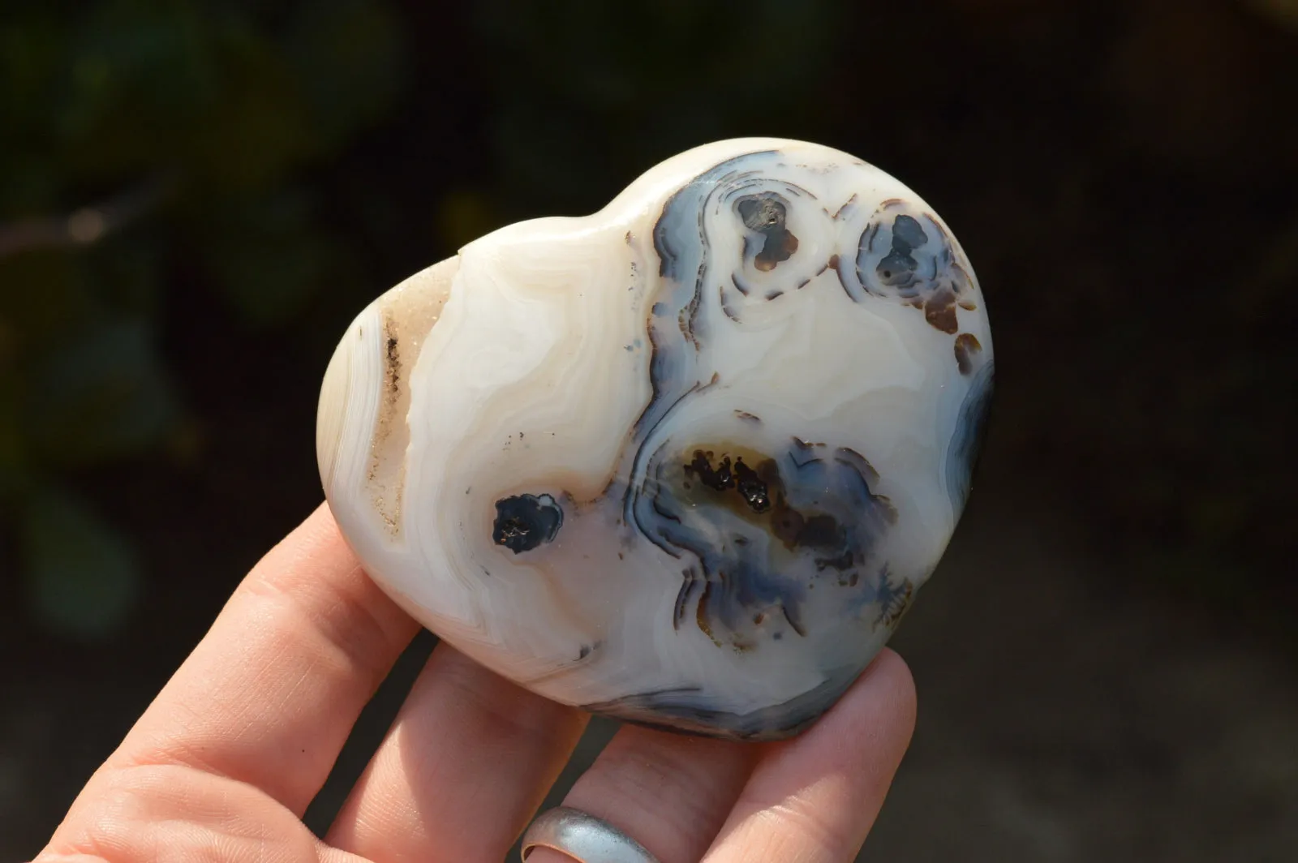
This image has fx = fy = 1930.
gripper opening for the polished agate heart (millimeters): 79
